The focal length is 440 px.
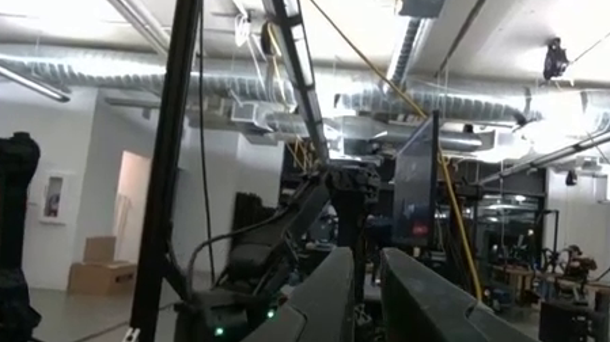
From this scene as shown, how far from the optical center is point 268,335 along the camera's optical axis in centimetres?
6.3

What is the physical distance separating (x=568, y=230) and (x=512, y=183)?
2.602 feet

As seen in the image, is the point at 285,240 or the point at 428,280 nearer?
the point at 428,280

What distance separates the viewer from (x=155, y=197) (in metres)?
0.736

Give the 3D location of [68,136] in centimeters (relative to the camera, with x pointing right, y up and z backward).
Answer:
(-252.8, 36.7, -486.2)

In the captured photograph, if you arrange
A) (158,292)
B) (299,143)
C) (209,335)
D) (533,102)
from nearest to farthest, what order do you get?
1. (209,335)
2. (158,292)
3. (533,102)
4. (299,143)

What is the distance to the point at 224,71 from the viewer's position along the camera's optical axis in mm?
4107

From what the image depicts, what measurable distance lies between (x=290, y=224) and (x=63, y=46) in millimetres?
4517

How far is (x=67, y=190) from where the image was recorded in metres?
4.818

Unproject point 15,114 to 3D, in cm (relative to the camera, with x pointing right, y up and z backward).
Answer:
(-307.8, 59.7, -486.2)

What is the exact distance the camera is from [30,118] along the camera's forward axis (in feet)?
15.980

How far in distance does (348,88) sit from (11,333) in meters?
3.593

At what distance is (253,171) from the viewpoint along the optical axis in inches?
210.81

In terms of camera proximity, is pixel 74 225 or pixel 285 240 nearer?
pixel 285 240

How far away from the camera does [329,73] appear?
4164mm

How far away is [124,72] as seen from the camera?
4.208 m

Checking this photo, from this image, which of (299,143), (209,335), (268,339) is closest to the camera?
(268,339)

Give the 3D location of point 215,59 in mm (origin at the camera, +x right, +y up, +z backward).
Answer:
(-821, 1033, -4160)

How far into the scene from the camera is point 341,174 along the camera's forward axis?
0.700 m

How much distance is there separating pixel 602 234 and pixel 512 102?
2042 millimetres

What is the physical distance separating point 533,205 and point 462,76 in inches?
74.24

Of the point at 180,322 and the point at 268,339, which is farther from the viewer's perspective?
the point at 180,322
